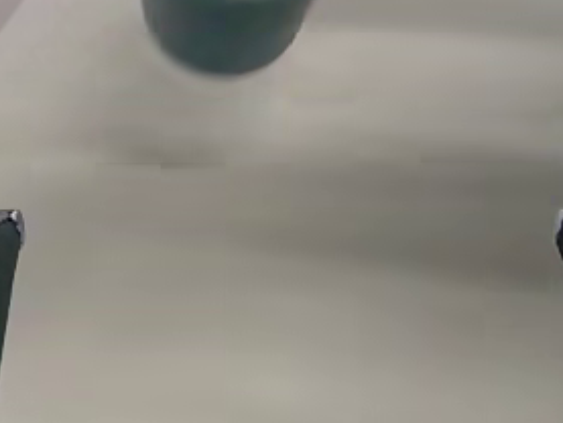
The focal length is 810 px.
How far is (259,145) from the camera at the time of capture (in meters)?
0.398

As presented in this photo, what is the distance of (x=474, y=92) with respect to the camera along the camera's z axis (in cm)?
43.3

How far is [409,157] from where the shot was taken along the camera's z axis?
39.1 cm

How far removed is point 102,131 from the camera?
0.412m

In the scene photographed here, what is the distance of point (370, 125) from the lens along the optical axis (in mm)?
409

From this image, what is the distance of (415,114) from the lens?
16.43 inches

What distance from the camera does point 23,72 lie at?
0.463 metres

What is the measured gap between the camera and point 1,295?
94 millimetres

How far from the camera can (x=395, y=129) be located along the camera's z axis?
0.408 metres
